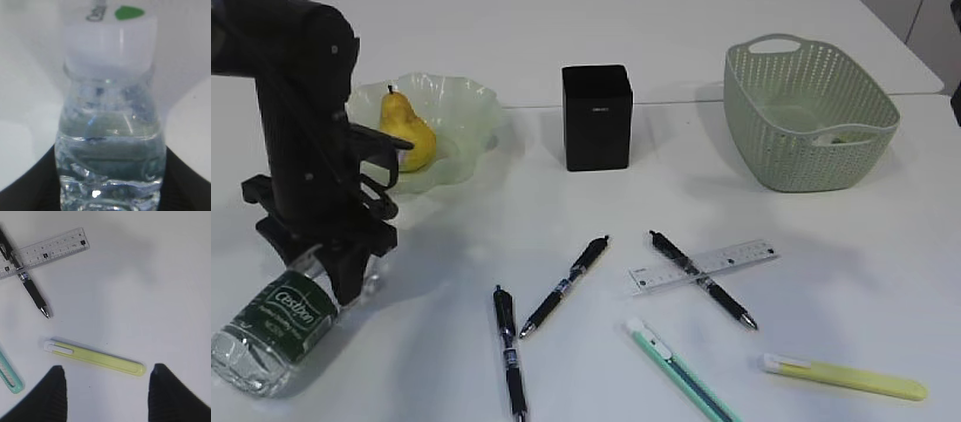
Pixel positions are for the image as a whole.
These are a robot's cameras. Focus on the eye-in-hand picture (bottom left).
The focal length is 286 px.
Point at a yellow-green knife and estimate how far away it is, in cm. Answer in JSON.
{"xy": [95, 357], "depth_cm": 35.4}
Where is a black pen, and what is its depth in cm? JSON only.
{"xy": [19, 267], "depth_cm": 36.0}
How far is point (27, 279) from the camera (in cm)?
36.0
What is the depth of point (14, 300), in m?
0.370
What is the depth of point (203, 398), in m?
0.354
